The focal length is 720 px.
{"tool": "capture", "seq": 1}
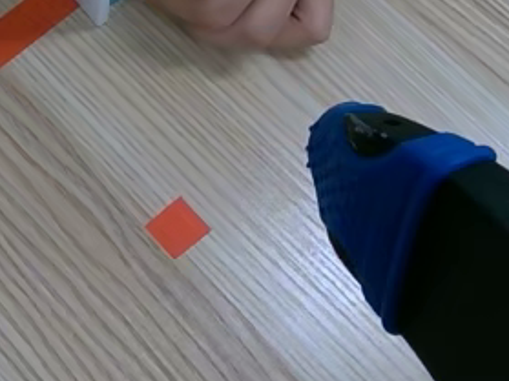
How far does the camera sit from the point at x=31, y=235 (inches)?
About 11.3 inches.

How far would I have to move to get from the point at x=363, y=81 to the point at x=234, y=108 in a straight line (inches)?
About 2.4 inches.

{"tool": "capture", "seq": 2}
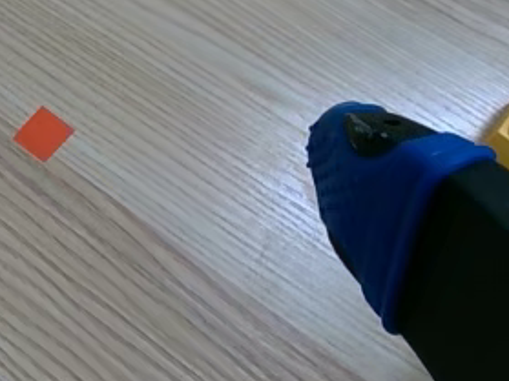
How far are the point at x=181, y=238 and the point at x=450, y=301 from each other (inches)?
About 8.4 inches.

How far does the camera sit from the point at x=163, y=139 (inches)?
About 12.4 inches.

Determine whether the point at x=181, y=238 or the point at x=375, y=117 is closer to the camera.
The point at x=375, y=117.

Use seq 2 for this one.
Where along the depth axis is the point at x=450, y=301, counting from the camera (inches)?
About 3.9 inches.

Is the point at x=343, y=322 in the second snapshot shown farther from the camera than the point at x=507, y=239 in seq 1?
Yes.

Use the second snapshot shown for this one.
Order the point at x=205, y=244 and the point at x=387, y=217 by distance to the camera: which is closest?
The point at x=387, y=217.

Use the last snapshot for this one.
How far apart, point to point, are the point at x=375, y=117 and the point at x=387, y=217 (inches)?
About 0.6 inches.

